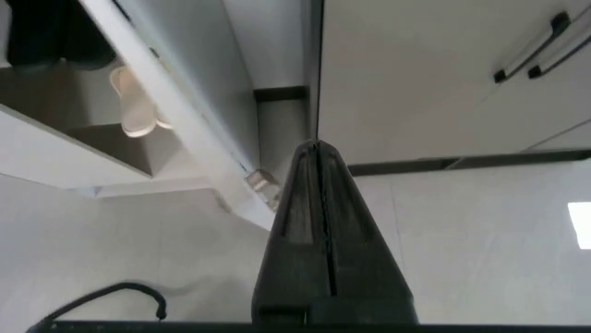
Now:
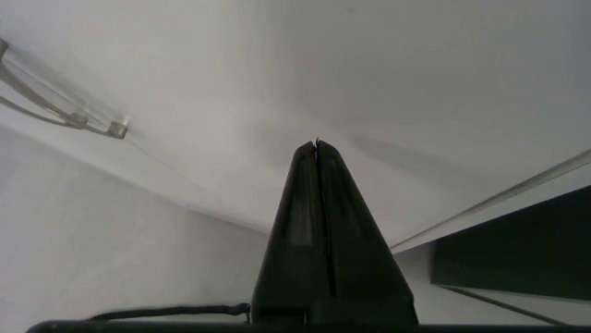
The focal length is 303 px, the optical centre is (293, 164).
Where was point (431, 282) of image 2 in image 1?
hidden
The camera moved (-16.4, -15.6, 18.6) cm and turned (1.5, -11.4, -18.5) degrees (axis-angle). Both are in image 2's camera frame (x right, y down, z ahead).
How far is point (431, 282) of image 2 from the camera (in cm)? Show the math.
Match in image 1: hidden, so can't triangulate
Estimated depth ≈ 81.1 cm
